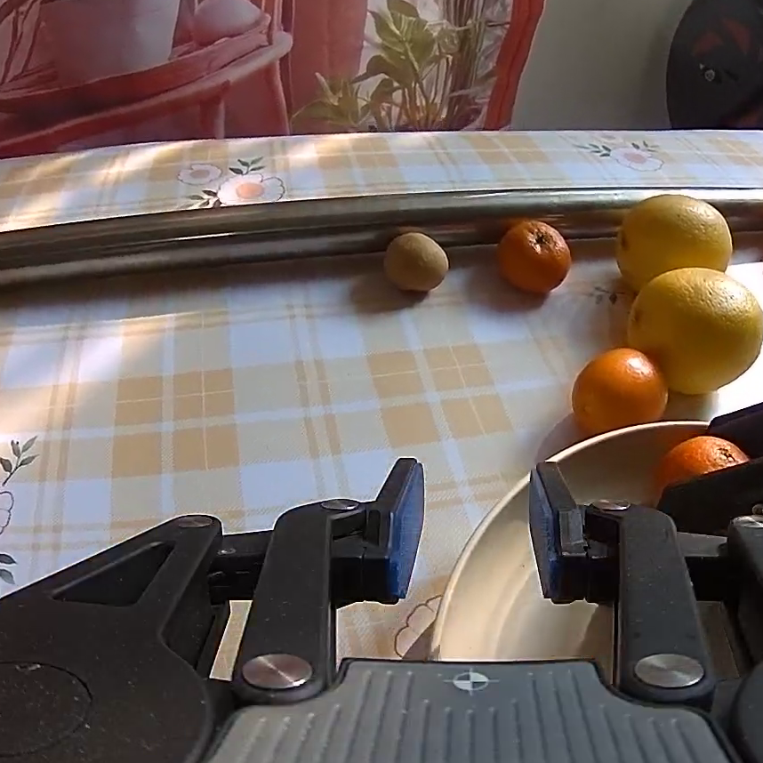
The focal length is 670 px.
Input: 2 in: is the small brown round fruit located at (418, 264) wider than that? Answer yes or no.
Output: No
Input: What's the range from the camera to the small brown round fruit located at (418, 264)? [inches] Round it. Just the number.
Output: 12
